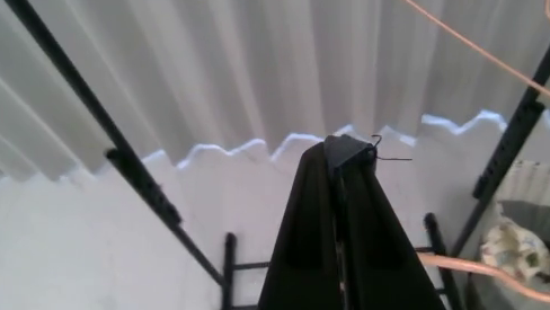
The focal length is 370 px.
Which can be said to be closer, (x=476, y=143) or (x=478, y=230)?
(x=478, y=230)

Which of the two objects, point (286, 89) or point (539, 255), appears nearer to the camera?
point (539, 255)

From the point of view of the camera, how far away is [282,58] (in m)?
1.256

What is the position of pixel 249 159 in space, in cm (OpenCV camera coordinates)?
(-10.2, 2.0, 153.5)

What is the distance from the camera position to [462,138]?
144.2 centimetres

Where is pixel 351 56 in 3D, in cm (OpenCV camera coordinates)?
(26.1, -33.3, 124.2)

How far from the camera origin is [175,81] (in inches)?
52.70

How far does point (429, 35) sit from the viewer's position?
1.123m

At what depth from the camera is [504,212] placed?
96.2cm

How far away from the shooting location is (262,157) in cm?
152.9

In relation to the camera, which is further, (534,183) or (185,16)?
(185,16)

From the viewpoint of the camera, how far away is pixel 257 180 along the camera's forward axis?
146.2 cm

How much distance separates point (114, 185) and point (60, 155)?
0.246 metres

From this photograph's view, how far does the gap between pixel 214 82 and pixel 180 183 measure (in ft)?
1.491

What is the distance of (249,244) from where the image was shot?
129.9 centimetres

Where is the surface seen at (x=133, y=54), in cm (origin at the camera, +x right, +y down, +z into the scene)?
(-45.2, -32.2, 121.5)

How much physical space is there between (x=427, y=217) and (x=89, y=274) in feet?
3.933

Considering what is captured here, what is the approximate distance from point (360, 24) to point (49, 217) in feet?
4.527

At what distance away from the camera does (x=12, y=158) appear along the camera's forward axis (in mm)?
1537

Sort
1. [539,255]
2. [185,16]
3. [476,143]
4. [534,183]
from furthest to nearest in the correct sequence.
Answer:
[476,143] > [185,16] > [534,183] > [539,255]

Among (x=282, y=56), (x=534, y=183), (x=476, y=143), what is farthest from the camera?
(x=476, y=143)

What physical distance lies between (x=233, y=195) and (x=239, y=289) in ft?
1.218

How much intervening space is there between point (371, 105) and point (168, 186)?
0.860 metres
